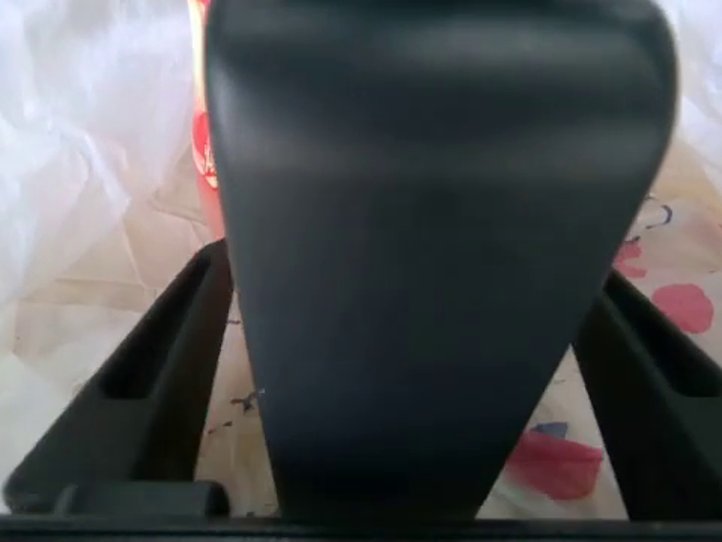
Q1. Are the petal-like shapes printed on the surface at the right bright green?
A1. No, they're pinkish red.

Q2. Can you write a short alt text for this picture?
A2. Dark, tapered object close to the camera

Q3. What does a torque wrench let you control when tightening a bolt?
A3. How much torque is applied

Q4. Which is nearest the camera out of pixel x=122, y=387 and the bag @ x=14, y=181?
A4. pixel x=122, y=387

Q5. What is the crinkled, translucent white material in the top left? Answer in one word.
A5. Plastic

